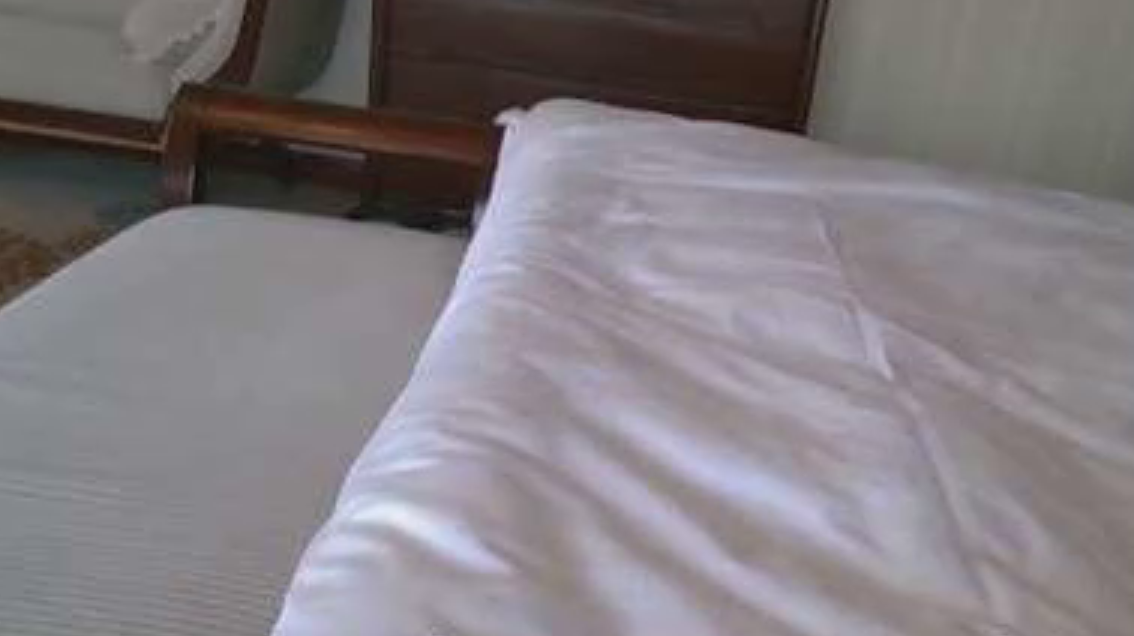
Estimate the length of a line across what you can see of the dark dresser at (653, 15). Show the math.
True span ≈ 112.5 cm
Edge pixels: (377, 1), (824, 24)
Apparent span = √((824 - 377)² + (24 - 1)²) = 448 px
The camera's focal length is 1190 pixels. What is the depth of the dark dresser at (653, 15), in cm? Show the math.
Distance = focal length · true span / apparent span = 1190 · 112.5 / 448 = 298.8 cm
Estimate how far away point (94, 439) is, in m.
0.92
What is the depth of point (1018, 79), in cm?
350.1
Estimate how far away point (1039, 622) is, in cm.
51.7
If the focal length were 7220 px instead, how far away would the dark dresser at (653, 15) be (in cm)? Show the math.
Distance = focal length · true span / apparent span = 7220 · 112.5 / 448 = 1813.1 cm
